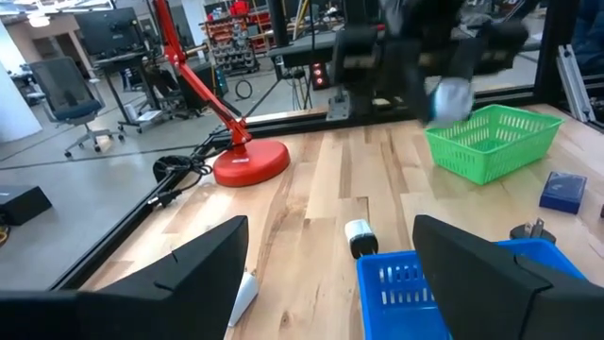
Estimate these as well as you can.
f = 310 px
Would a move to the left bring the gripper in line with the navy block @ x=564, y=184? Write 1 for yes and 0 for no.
0
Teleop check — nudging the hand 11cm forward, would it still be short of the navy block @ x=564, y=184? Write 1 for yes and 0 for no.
1
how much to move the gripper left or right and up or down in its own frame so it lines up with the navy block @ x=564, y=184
right: 29.4cm / down: 7.9cm
